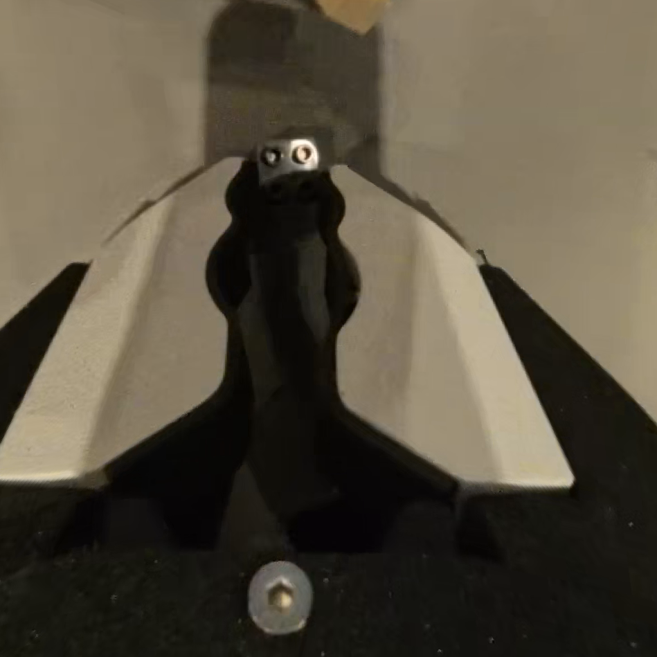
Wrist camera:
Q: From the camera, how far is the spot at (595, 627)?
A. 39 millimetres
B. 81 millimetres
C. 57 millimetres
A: C
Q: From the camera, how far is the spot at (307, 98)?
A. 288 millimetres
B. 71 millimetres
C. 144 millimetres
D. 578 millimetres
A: C
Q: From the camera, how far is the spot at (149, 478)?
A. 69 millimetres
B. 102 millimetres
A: A
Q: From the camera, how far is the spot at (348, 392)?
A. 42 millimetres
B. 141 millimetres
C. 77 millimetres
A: C
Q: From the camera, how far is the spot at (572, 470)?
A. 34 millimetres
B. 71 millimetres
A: B
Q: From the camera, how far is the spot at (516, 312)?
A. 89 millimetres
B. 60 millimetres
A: A
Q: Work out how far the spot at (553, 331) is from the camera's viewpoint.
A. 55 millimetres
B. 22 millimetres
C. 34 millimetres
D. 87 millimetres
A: D
